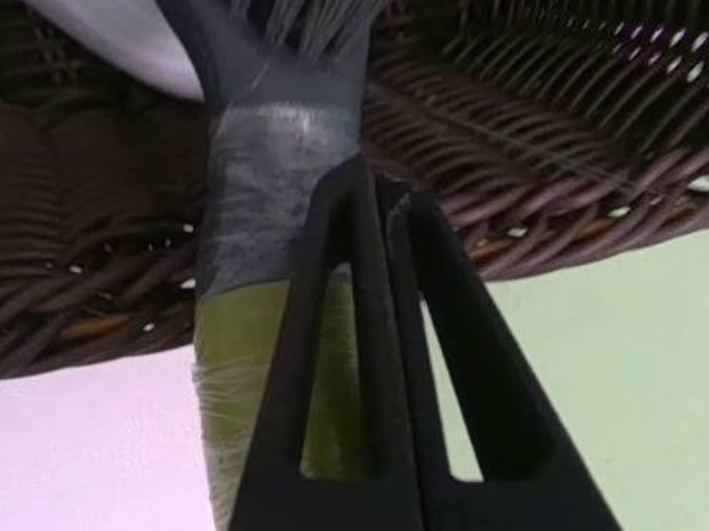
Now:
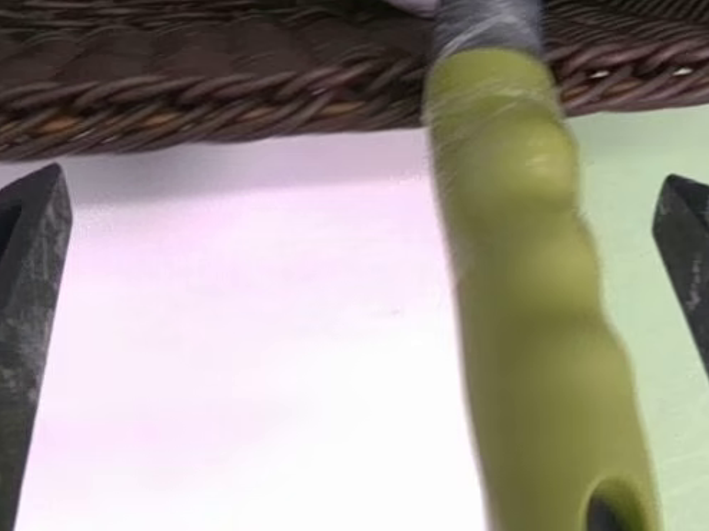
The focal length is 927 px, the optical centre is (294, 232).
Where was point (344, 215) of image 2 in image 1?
hidden
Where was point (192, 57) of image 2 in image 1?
out of view
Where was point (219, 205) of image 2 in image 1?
out of view
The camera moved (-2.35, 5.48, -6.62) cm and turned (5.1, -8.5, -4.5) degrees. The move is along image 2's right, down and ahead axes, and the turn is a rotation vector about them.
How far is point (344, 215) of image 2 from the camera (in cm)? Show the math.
Match in image 1: hidden, so can't triangulate
Depth ≈ 31.2 cm
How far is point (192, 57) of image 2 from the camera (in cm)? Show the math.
Match in image 1: out of view, so can't triangulate
Depth ≈ 23.3 cm
